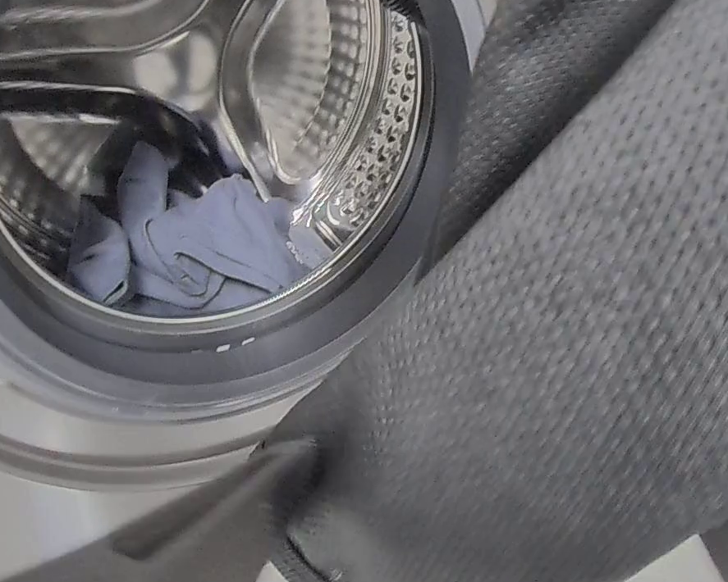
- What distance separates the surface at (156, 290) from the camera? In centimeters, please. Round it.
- 37 cm
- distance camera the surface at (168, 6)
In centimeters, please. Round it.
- 35 cm
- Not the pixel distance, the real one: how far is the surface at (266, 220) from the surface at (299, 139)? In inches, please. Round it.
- 7 in
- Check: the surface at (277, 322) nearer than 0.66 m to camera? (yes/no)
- Yes
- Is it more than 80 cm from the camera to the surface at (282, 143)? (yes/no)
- No
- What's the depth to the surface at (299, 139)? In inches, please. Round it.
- 21 in
